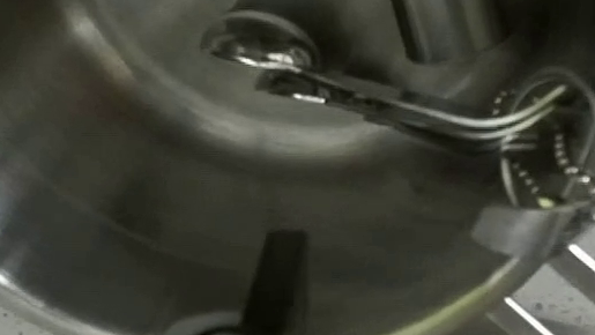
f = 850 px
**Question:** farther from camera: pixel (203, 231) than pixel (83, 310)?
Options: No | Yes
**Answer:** Yes

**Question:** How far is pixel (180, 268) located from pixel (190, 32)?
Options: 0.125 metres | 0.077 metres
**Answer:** 0.077 metres

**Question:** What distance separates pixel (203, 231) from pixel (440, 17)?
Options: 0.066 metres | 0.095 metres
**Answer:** 0.095 metres

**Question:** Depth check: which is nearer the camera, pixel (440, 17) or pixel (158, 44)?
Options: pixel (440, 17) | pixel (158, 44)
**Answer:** pixel (440, 17)

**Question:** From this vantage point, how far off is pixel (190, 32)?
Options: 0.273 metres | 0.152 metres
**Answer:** 0.273 metres

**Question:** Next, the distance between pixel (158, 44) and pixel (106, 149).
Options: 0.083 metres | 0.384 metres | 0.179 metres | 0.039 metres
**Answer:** 0.039 metres

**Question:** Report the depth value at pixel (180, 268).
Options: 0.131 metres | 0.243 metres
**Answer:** 0.243 metres

